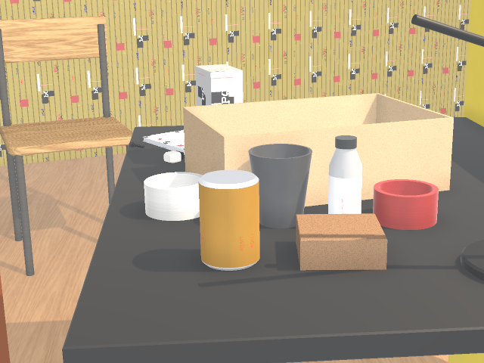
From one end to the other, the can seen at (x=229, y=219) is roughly 125 millimetres.
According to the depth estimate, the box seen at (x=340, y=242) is 916 millimetres from the camera.
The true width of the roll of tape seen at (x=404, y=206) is 89 millimetres.
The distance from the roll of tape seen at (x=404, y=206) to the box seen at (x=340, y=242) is 178 millimetres.
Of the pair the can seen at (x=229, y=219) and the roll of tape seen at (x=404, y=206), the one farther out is the roll of tape.
